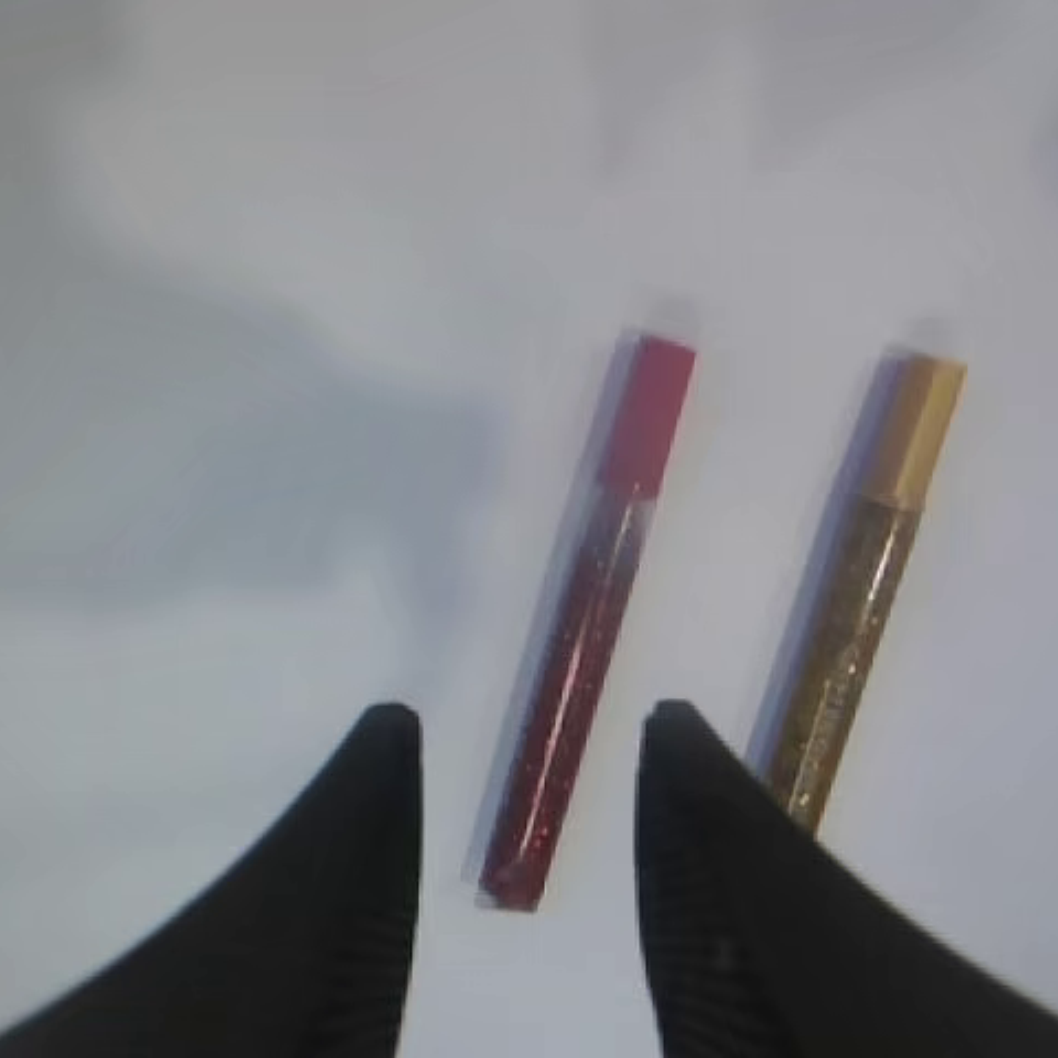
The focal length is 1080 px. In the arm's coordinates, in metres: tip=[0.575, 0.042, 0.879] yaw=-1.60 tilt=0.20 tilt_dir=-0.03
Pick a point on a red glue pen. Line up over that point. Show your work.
Red glue pen: pixel (587, 620)
Going straight down, the gripper lands at: (523, 553)
Offset right in the picture ≈ 0.013 m
Offset up in the picture ≈ -0.013 m
Picture right, in the arm's axes = (cos(yaw), sin(yaw)) = (cos(-1.60), sin(-1.60)) = (-0.029, -1.000)
Picture up, in the arm's axes = (-sin(yaw), cos(yaw)) = (1.000, -0.029)
Move = offset right * picture right + offset up * picture up = 0.013 * (-0.029, -1.000) + (-0.013) * (1.000, -0.029) = (-0.013, -0.013) m
Target = tip + move = (0.575, 0.042) + (-0.013, -0.013) = (0.562, 0.029) m
Length of the move = sqrt((-0.013)^2 + (-0.013)^2) = 0.018 m
Lined up before the move (within 0.02 m)? 0.018 < 0.02, so yes
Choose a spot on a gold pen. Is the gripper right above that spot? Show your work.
Gold pen: pixel (862, 583)
Going straight down, the gripper lands at: (523, 553)
Offset right in the picture ≈ 0.069 m
Offset up in the picture ≈ -0.003 m
Picture right, in the arm's axes = (cos(yaw), sin(yaw)) = (cos(-1.60), sin(-1.60)) = (-0.029, -1.000)
Picture up, in the arm's axes = (-sin(yaw), cos(yaw)) = (1.000, -0.029)
Move = offset right * picture right + offset up * picture up = 0.069 * (-0.029, -1.000) + (-0.003) * (1.000, -0.029) = (-0.005, -0.069) m
Target = tip + move = (0.575, 0.042) + (-0.005, -0.069) = (0.570, -0.027) m
Length of the move = sqrt((-0.005)^2 + (-0.069)^2) = 0.069 m
Lined up (within 0.02 m)? 0.069 >= 0.02, so no
